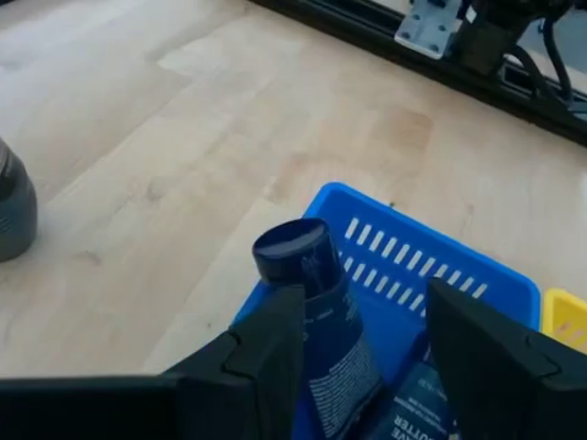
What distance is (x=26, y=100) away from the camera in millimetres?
266

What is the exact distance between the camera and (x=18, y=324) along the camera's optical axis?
18.3 centimetres

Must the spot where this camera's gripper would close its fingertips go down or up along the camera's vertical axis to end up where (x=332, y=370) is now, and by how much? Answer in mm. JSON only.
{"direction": "down", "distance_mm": 35}

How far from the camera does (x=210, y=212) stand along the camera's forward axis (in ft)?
0.784

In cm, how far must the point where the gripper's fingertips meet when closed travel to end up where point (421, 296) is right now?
10.9

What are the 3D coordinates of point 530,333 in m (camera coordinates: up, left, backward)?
(-0.021, -0.044, -0.070)

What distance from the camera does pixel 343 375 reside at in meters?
0.148

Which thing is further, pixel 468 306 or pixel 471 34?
pixel 471 34

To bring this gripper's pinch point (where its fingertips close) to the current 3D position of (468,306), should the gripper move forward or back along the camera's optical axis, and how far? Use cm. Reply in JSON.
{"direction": "back", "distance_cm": 2.4}

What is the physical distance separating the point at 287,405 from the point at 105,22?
35.6 centimetres

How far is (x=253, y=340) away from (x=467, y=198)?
10.20 inches

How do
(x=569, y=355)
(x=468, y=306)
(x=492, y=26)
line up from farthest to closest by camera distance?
(x=492, y=26)
(x=468, y=306)
(x=569, y=355)

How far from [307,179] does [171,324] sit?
0.128 meters

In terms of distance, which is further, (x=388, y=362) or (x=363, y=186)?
(x=363, y=186)

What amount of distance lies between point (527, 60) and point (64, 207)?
42.8 cm

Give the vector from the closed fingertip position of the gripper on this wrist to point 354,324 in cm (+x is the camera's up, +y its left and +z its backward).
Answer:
(-1.9, -0.4, -3.8)

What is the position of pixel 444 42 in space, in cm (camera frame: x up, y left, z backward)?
(17.6, -14.9, -38.0)

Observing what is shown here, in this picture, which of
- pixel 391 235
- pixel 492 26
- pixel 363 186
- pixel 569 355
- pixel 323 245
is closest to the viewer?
pixel 569 355

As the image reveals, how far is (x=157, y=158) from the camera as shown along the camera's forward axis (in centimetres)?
25.7

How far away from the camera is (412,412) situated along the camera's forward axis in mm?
162

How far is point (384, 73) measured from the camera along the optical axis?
1.226 feet

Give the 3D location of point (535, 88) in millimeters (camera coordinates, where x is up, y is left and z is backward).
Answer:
(133, -243, -379)

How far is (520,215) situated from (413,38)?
0.671ft

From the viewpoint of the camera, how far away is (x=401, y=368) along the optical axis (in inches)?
7.09

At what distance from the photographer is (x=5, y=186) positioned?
0.556 ft

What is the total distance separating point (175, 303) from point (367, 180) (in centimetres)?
15.3

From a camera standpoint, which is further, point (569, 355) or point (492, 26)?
point (492, 26)
